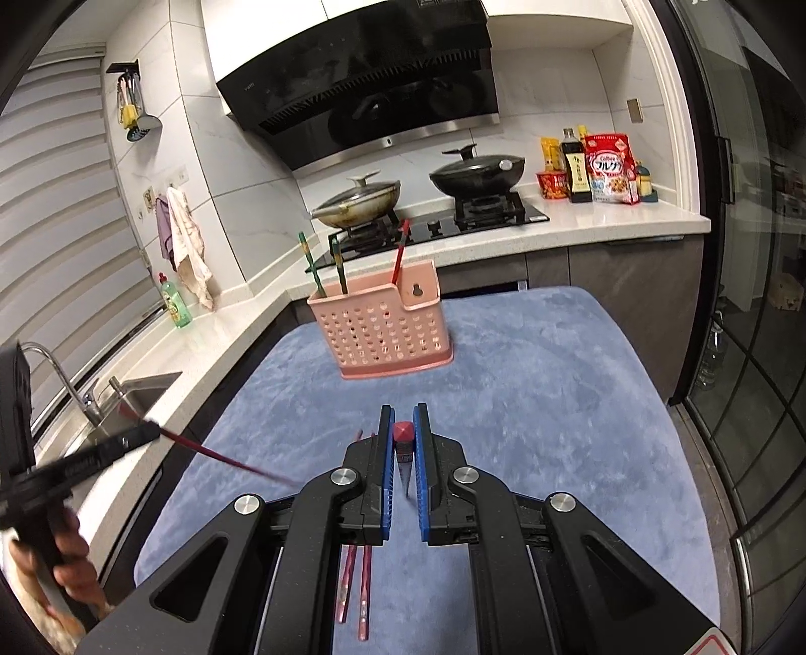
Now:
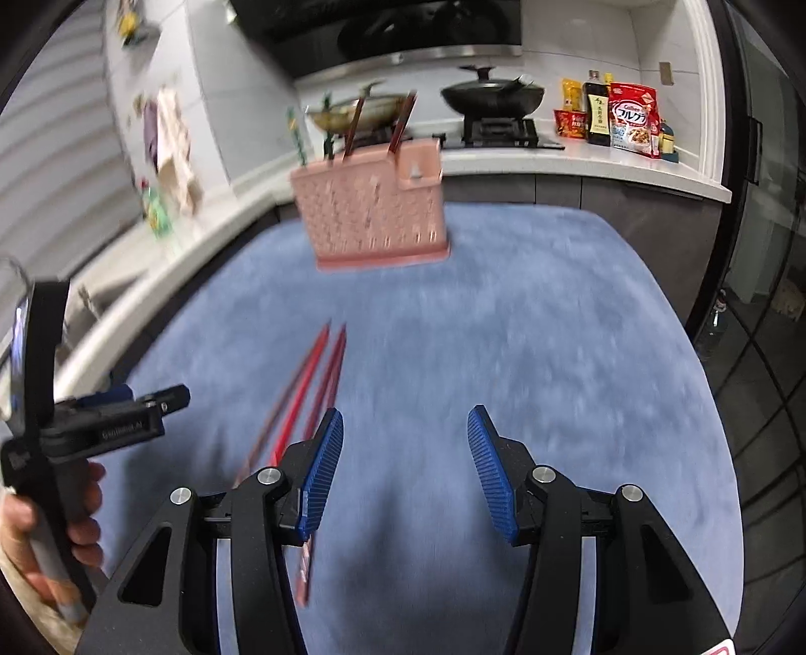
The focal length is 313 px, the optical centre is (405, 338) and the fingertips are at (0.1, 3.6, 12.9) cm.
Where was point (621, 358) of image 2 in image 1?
[596, 435]
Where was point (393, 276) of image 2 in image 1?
[408, 384]
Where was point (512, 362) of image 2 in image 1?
[506, 453]
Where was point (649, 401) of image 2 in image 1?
[619, 467]
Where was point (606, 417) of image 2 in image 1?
[581, 487]
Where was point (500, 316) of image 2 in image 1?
[497, 413]
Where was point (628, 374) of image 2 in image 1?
[602, 448]
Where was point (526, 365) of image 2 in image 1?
[517, 453]
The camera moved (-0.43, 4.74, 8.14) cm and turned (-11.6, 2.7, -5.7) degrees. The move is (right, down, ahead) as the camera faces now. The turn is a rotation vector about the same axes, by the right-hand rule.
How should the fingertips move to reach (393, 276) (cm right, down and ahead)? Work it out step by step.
Same point in image 1: (408, 384)
Lens distortion: small
Without the rotation = (408, 384) rotated by (11.6, -2.7, 5.7) degrees = (392, 320)
Parallax in y = 320 - 276 = 44 px
Pixels from centre = 320 - 338 = -18 px
Depth = (focal length · move down - pixels from centre · move ahead) / parallax = (313 · 4.74 - (-18) · 8.14) / 44 = (1483.62 - (-146.52)) / 44 = 1630.14 / 44 = 37.0 cm
Right of the camera = (x - centre x) · depth / focal length = (393 - 405) · 37.0 / 313 = -1.4 cm
Down from the camera = (y - centre y) · depth / focal length = (276 - 338) · 37.0 / 313 = -7.3 cm
From the fingertips = (right, down, depth) - fingertips = (-1.4, -7.3, 37.0) - (0.1, 3.6, 12.9) = (-1.5, -10.9, 24.1) cm
Is that point where the fingertips would close? no
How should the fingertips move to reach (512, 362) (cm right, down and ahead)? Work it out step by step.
Same point in image 1: (506, 453)
Lens distortion: too large to triangulate
Depth by eye ≈ 24.8 cm
Right of the camera ≈ 8.8 cm
Down from the camera ≈ 2.0 cm
From the fingertips = (right, down, depth) - fingertips = (8.8, 2.0, 24.8) - (0.1, 3.6, 12.9) = (8.7, -1.6, 11.9) cm
Is that point where the fingertips would close? no
